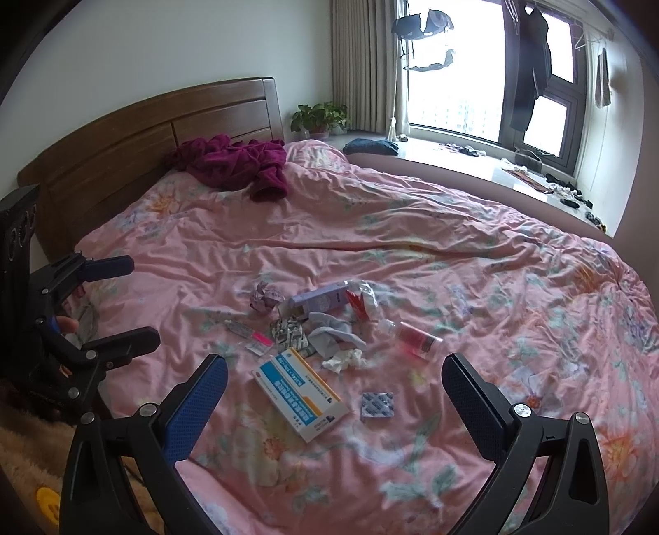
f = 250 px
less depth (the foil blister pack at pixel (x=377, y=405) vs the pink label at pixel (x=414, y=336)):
The foil blister pack.
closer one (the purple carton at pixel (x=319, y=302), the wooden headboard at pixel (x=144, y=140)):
The purple carton.
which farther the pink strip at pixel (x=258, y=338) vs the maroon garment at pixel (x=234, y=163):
The maroon garment.
